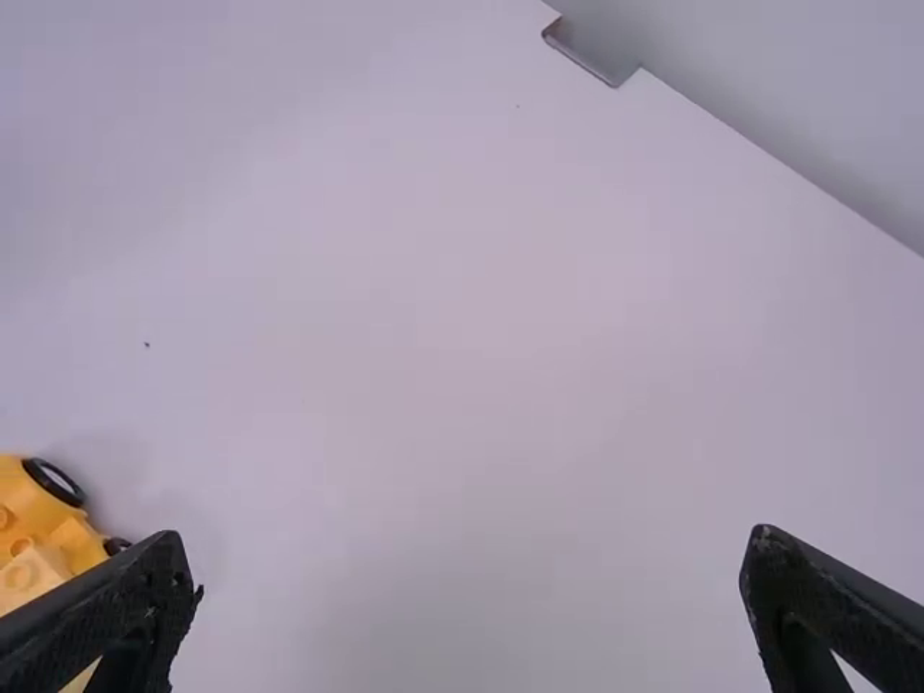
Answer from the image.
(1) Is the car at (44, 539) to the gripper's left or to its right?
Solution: Left.
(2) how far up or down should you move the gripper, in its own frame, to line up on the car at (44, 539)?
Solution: Down by 3.4 inches.
